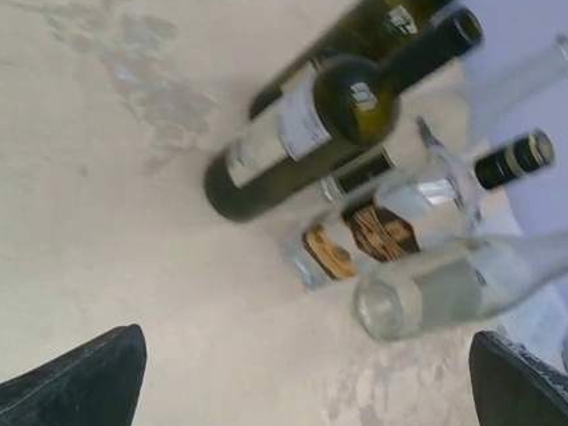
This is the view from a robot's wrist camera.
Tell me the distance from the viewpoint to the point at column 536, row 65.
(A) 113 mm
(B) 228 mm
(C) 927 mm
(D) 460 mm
D
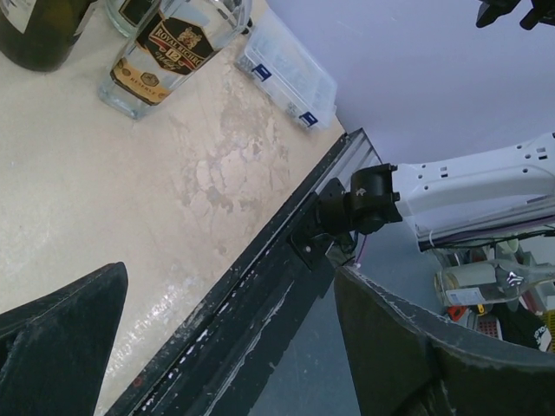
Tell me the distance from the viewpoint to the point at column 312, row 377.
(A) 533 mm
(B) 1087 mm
A
